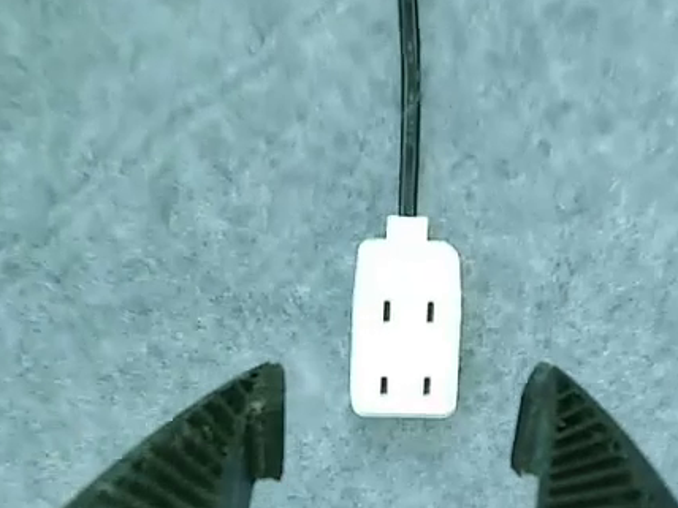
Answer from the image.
Operator: How far is the white outlet socket located at x=407, y=329 from where the picture was taken (inches)? Answer in JSON.
Robot: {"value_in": 7.7}
Operator: How far off is pixel x=373, y=318 from whoever took this picture (inches)? Answer in JSON.
Robot: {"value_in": 7.6}
Operator: Tell me the distance between the camera and pixel x=238, y=220. In inches, please. Answer in JSON.
Robot: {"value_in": 8.4}
Operator: From the camera, how far is pixel x=243, y=2 (inches)? Answer in JSON.
Robot: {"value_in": 8.0}
Operator: the depth at pixel x=129, y=143 (inches)? Answer in JSON.
Robot: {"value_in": 8.2}
